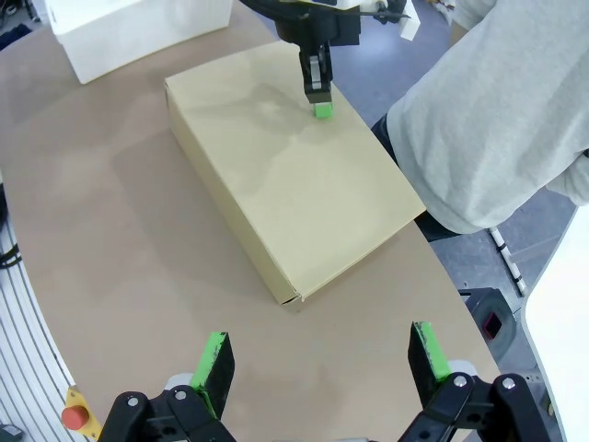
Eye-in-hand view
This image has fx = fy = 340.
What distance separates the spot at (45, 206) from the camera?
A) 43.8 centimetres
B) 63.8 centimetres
A
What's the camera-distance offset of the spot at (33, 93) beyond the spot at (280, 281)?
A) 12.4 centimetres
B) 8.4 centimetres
A
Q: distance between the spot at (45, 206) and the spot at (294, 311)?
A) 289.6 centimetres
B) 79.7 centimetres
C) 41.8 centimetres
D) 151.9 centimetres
C
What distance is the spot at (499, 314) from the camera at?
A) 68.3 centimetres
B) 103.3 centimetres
B
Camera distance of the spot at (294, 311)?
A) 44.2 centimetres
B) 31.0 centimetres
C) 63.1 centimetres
A
